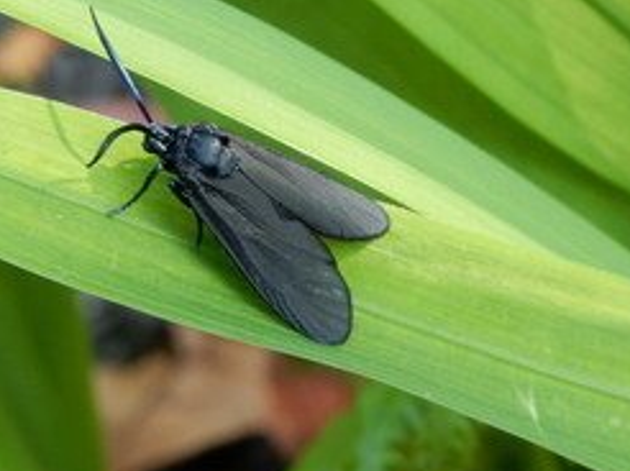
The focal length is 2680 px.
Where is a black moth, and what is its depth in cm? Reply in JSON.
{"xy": [259, 213], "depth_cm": 18.0}
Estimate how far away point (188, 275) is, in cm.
17.1
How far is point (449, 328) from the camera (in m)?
0.167
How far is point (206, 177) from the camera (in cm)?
18.3
